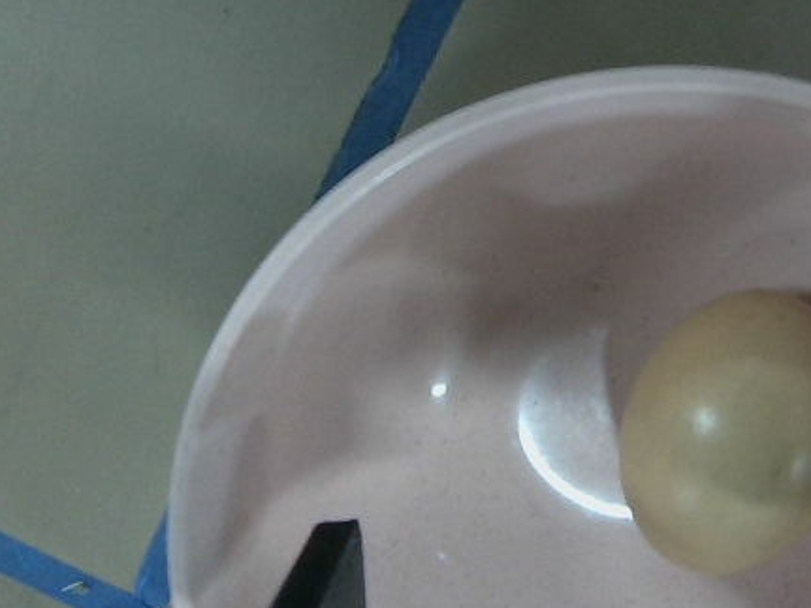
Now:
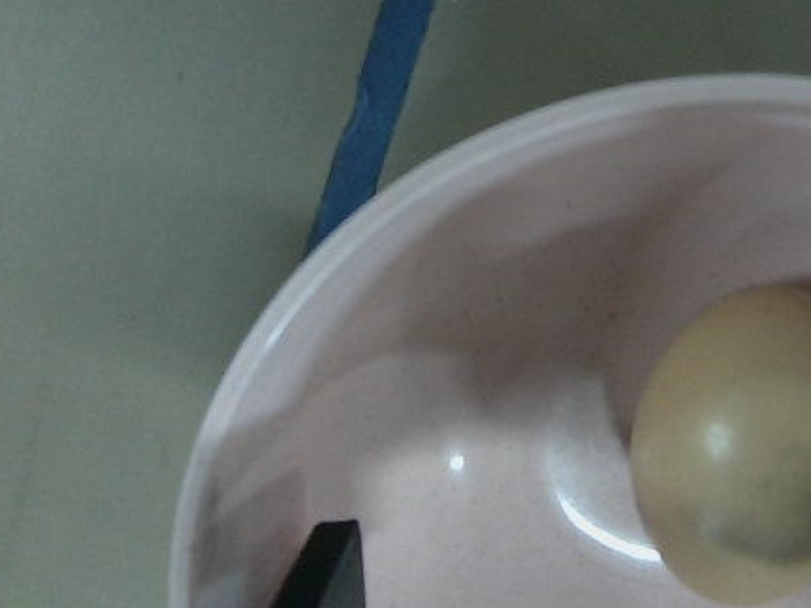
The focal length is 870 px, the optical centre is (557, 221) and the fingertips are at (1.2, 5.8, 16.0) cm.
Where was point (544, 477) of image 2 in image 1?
[514, 427]
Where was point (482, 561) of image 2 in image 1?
[445, 498]
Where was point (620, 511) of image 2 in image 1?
[579, 469]
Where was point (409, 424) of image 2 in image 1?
[401, 355]
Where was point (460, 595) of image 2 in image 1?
[419, 527]
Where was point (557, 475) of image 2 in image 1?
[526, 428]
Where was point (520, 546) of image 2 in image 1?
[482, 488]
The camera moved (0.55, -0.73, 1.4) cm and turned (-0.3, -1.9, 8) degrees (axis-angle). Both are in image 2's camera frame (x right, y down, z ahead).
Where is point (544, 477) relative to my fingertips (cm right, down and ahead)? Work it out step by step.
In image 1: (514, 427)
Lens distortion: small
Without the rotation = (514, 427) rotated by (0.3, 1.9, -8) degrees = (572, 424)
Disparity in y = 424 - 477 = -53 px
Pixels from centre = 424 - 221 = 203 px
Depth = (focal length * move down - pixels from centre * move ahead) / disparity = (870 * (-0.73) - 203 * 1.4) / (-53) = (-635.1 - 284.2) / (-53) = -919.3 / (-53) = 17.3 cm
Right of the camera = (x - centre x) * depth / focal length = (544 - 557) * 17.3 / 870 = -0.3 cm
Down from the camera = (y - centre y) * depth / focal length = (477 - 221) * 17.3 / 870 = 5.1 cm
From the fingertips = (right, down, depth) - fingertips = (-0.3, 5.1, 17.3) - (1.2, 5.8, 16.0) = (-1.5, -0.7, 1.3) cm
Is that point where the fingertips would close? maybe
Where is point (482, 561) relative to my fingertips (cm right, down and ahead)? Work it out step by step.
In image 1: (445, 498)
Lens distortion: small
Without the rotation = (445, 498) rotated by (0.3, 1.9, -8) degrees = (513, 503)
Disparity in y = 503 - 561 = -58 px
Pixels from centre = 503 - 221 = 282 px
Depth = (focal length * move down - pixels from centre * move ahead) / disparity = (870 * (-0.73) - 282 * 1.4) / (-58) = (-635.1 - 394.8) / (-58) = -1029.9 / (-58) = 17.8 cm
Right of the camera = (x - centre x) * depth / focal length = (482 - 557) * 17.8 / 870 = -1.5 cm
Down from the camera = (y - centre y) * depth / focal length = (561 - 221) * 17.8 / 870 = 7.0 cm
From the fingertips = (right, down, depth) - fingertips = (-1.5, 7.0, 17.8) - (1.2, 5.8, 16.0) = (-2.7, 1.2, 1.8) cm
Is that point where the fingertips would close? no
